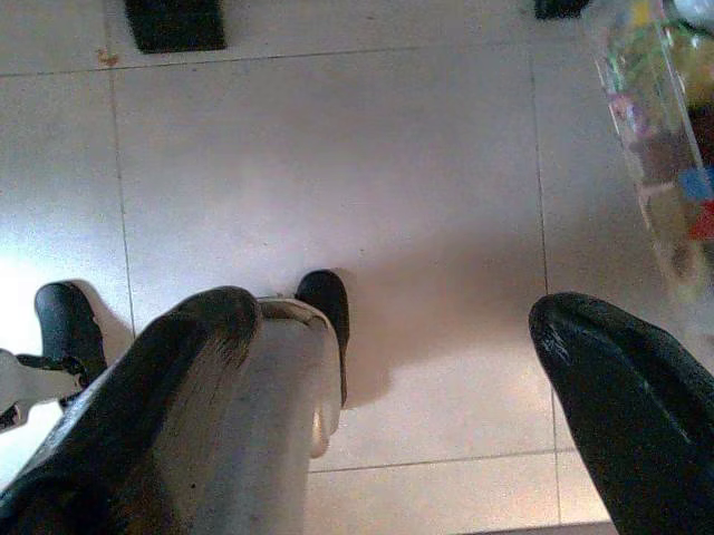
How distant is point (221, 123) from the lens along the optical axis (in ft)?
1.992

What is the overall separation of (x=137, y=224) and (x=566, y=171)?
0.591m

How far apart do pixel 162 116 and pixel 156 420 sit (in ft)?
2.062

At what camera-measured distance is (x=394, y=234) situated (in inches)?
24.50

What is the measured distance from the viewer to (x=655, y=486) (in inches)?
2.64

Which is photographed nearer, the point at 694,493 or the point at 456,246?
the point at 694,493

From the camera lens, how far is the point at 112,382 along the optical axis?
65 mm

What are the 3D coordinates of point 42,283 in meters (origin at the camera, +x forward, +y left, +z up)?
(0.615, 0.425, -0.030)

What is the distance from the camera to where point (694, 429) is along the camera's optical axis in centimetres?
6.1

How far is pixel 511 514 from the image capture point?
654 millimetres

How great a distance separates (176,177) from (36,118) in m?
0.199

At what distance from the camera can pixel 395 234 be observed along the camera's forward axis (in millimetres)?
622

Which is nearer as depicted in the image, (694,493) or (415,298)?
(694,493)

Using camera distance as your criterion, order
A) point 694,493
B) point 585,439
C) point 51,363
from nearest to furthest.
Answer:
1. point 694,493
2. point 585,439
3. point 51,363

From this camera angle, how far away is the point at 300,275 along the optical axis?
2.041 ft

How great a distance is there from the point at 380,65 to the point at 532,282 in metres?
0.365

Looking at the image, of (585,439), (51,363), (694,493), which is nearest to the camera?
(694,493)

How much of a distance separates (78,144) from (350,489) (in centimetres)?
60.6

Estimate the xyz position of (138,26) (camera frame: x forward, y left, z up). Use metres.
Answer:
(0.580, 0.278, 0.303)

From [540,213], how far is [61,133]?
658mm

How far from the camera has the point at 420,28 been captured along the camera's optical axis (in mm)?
609

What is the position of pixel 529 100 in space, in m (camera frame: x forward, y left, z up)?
(0.618, -0.239, 0.221)

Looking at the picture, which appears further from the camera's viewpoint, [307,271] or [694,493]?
[307,271]
